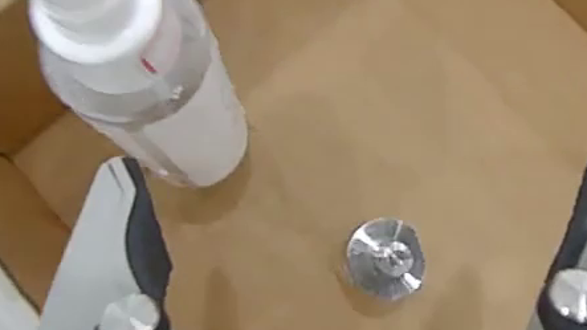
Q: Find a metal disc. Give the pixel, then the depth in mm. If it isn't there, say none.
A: (x=384, y=259), 221 mm
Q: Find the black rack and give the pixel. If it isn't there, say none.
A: none
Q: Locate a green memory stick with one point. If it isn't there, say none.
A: none
